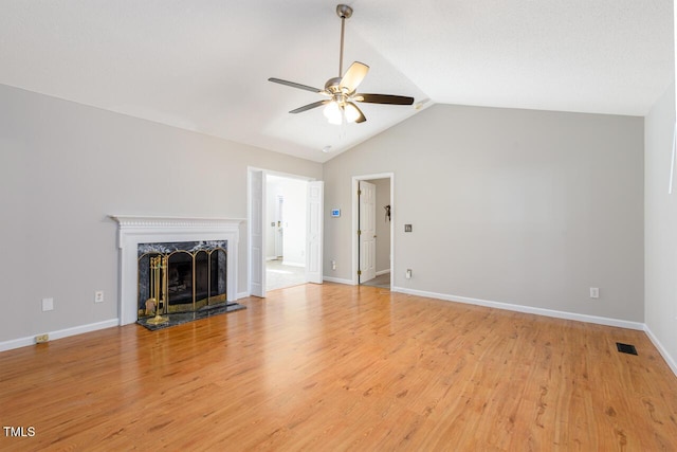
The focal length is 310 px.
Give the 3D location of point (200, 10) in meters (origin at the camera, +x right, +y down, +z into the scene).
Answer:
(-1.15, -1.80, 2.62)

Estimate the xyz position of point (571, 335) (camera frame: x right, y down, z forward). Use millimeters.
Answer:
(2726, 1273, 3666)

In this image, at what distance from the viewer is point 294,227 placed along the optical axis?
9.37m

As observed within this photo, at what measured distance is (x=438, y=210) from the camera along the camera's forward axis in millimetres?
5332

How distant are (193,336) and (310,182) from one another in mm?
3918

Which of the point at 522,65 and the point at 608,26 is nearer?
the point at 608,26

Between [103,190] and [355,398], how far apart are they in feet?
12.0

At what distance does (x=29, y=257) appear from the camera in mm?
3199

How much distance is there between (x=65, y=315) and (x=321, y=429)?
10.7 feet

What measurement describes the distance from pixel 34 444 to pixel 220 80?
3.46 meters

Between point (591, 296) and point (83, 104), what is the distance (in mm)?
6634

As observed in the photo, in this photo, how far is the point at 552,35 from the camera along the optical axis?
8.18 ft

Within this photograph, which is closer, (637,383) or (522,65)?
(637,383)

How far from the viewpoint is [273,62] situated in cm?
352

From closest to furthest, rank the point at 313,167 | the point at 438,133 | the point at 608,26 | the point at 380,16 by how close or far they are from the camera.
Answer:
1. the point at 608,26
2. the point at 380,16
3. the point at 438,133
4. the point at 313,167

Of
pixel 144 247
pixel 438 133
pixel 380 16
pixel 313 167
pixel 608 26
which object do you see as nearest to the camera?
pixel 608 26

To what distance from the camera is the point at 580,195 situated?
13.6ft

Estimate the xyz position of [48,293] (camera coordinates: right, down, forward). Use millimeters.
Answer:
(-3079, 718, 3326)

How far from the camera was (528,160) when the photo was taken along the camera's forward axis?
450 centimetres

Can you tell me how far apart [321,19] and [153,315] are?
403 centimetres

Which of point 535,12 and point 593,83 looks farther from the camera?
point 593,83

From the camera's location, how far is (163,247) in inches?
167

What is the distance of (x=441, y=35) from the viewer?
2955mm
